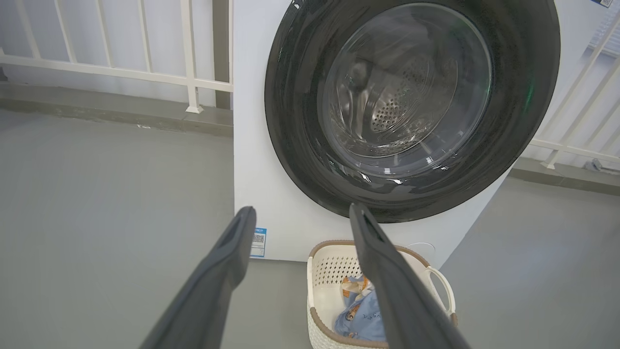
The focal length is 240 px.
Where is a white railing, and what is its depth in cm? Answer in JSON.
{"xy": [145, 72], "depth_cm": 112.4}
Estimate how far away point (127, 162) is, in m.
0.898
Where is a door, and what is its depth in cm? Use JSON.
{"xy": [290, 97], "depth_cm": 37.9}
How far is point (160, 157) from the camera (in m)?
0.968
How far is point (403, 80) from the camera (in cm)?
43.4
